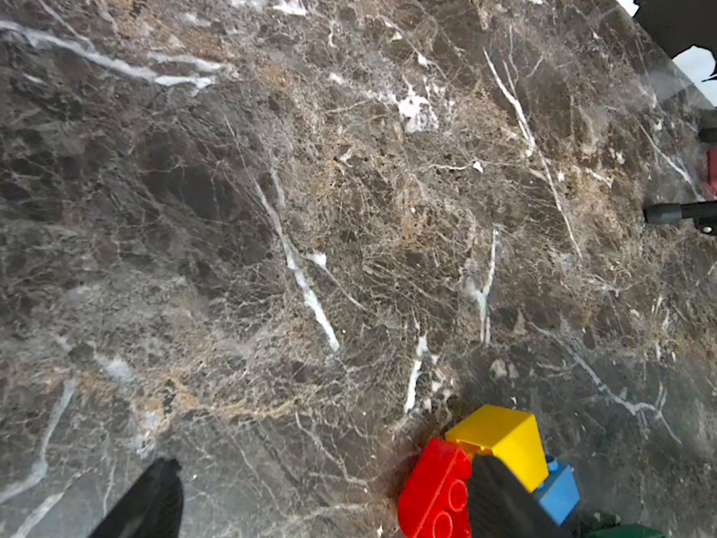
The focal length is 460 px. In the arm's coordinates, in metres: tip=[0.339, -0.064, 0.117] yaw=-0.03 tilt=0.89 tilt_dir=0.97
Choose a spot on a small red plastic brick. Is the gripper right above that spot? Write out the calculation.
Small red plastic brick: pixel (435, 493)
Going straight down, the gripper lands at: (174, 412)
Gap right in the picture ~ 0.116 m
Gap up in the picture ~ -0.040 m
Picture right, in the arm's axes = (cos(yaw), sin(yaw)) = (cos(-0.03), sin(-0.03)) = (1.000, -0.030)
Picture up, in the arm's axes = (-sin(yaw), cos(yaw)) = (0.030, 1.000)
Move = gap right * picture right + gap up * picture up = 0.116 * (1.000, -0.030) + (-0.040) * (0.030, 1.000) = (0.115, -0.043) m
Goal = tip + move = (0.339, -0.064) + (0.115, -0.043) = (0.454, -0.107) m
Length of the move = sqrt(0.115**2 + (-0.043)**2) = 0.123 m
Lined up (within 0.02 m)? 0.123 >= 0.02, so no
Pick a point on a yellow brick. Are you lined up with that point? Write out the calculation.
Yellow brick: pixel (499, 431)
Going straight down, the gripper lands at: (174, 412)
Gap right in the picture ~ 0.162 m
Gap up in the picture ~ -0.019 m
Picture right, in the arm's axes = (cos(yaw), sin(yaw)) = (cos(-0.03), sin(-0.03)) = (1.000, -0.030)
Picture up, in the arm's axes = (-sin(yaw), cos(yaw)) = (0.030, 1.000)
Move = gap right * picture right + gap up * picture up = 0.162 * (1.000, -0.030) + (-0.019) * (0.030, 1.000) = (0.161, -0.024) m
Goal = tip + move = (0.339, -0.064) + (0.161, -0.024) = (0.500, -0.088) m
Length of the move = sqrt(0.161**2 + (-0.024)**2) = 0.163 m
Lined up (within 0.02 m)? 0.163 >= 0.02, so no
